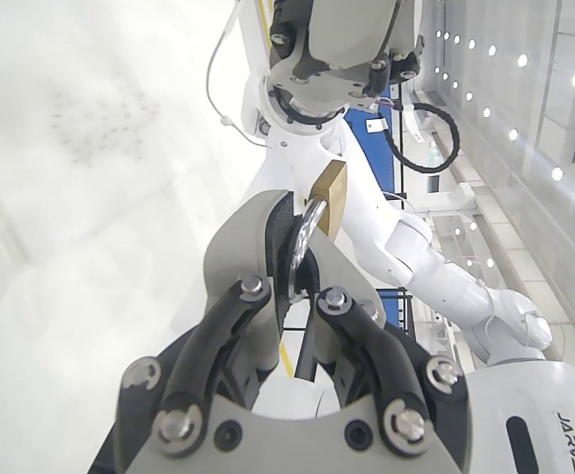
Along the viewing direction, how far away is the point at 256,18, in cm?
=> about 257.6 centimetres
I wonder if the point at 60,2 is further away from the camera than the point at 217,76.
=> no
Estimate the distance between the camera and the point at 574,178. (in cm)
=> about 406.2 centimetres
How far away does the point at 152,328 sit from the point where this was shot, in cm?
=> about 37.6 centimetres
